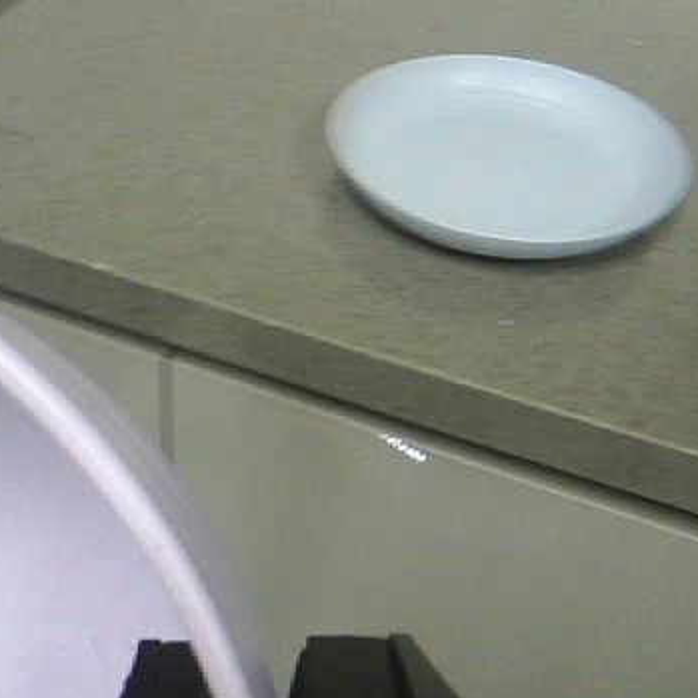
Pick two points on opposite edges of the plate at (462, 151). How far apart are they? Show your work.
Physical size: about 22.6 cm
Edges: (328, 135), (691, 180)
Size in the image = sqrt((691 - 328)^2 + (180 - 135)^2) = 366 px
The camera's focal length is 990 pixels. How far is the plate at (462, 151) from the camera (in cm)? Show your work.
Depth = focal length * physical size / size in the image = 990 * 22.6 / 366 = 61.1 cm
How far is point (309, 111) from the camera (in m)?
0.717
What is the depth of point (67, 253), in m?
0.591
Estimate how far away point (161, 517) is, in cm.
9.5
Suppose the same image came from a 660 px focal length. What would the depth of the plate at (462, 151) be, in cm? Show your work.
Depth = focal length * physical size / size in the image = 660 * 22.6 / 366 = 40.8 cm
